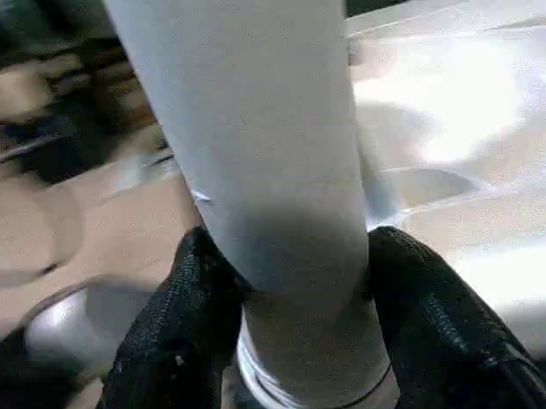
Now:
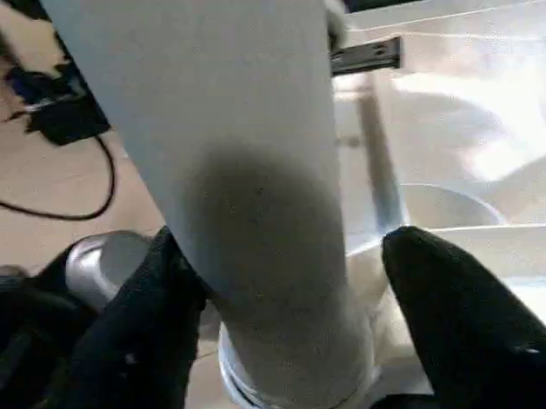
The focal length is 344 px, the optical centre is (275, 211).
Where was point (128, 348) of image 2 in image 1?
on the gripper
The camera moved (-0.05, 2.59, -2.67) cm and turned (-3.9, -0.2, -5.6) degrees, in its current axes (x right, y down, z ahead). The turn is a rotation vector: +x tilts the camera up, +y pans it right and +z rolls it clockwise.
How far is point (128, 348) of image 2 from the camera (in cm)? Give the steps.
Same point in image 1: it moves with the camera, so can't triangulate
Depth by eye ≈ 5.6 cm
